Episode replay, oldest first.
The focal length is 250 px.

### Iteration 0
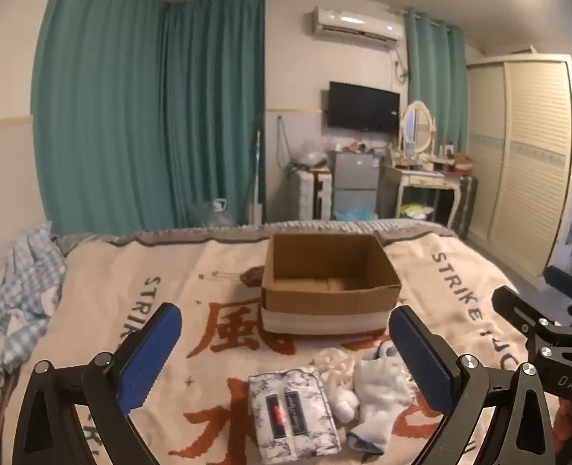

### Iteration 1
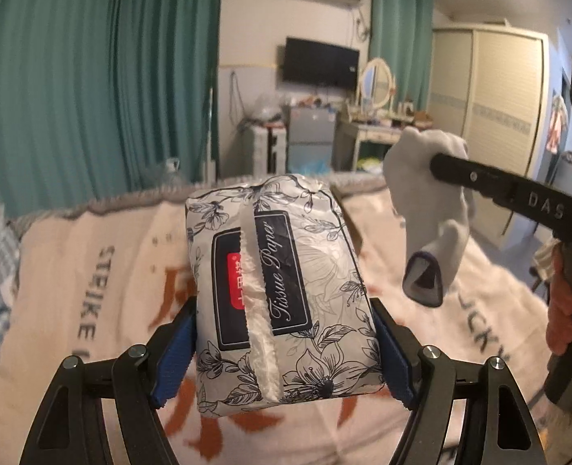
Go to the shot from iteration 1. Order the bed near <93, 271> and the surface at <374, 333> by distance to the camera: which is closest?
The surface at <374, 333>.
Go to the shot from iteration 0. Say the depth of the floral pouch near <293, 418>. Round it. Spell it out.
Twenty-one centimetres.
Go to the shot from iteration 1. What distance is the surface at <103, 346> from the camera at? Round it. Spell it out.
Thirty centimetres.
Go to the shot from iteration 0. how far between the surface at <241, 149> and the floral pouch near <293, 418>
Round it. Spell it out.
Two hundred twenty-two centimetres.
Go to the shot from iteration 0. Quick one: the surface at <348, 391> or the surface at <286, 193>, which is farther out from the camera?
The surface at <286, 193>.
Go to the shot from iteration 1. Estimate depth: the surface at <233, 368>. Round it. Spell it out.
Eight centimetres.
